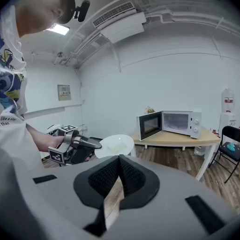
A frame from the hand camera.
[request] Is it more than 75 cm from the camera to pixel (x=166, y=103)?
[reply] yep
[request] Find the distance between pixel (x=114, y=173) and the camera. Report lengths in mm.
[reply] About 89 mm.
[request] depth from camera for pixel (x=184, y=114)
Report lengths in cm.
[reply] Around 55.6 cm.
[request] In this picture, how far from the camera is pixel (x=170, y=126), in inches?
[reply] Around 29.2 in.
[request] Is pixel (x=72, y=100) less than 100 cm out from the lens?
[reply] nope
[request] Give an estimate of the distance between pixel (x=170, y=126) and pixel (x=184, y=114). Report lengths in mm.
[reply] It's about 229 mm.
